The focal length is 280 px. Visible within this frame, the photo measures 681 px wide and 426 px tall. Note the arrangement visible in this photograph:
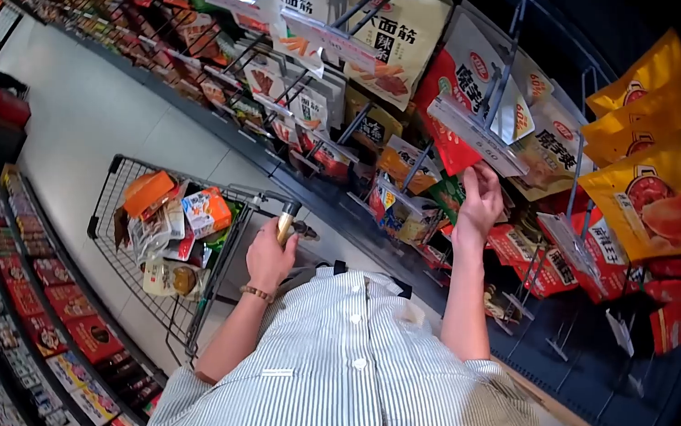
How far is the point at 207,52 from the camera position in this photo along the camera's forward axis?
0.813 meters

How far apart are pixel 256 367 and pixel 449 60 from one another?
0.471 metres

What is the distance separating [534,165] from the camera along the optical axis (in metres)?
0.410

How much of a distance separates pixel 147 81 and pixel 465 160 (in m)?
2.031

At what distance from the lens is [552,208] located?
1.687ft

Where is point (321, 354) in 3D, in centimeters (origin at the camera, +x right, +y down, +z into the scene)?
(-1.5, 14.5, 26.7)

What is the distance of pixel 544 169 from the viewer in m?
0.400

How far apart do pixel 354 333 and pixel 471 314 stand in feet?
0.680

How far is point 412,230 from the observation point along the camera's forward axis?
3.264ft

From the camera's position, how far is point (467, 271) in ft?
1.323

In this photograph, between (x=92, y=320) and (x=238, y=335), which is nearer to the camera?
(x=238, y=335)

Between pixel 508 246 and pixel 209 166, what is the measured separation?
153.5 cm

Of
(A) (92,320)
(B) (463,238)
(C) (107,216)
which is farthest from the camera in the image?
(A) (92,320)

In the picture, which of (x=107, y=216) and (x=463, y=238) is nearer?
(x=463, y=238)

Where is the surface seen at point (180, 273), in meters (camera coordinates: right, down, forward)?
(-0.500, 0.191, 0.777)

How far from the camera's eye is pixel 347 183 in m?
1.331

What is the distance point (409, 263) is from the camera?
1.364 metres

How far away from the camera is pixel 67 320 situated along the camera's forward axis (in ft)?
3.253

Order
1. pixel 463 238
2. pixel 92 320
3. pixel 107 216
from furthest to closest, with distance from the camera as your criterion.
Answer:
pixel 92 320, pixel 107 216, pixel 463 238

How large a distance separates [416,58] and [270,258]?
16.78 inches

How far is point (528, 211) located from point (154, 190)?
3.613 ft

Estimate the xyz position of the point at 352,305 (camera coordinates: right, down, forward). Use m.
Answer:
(0.020, 0.129, 0.387)
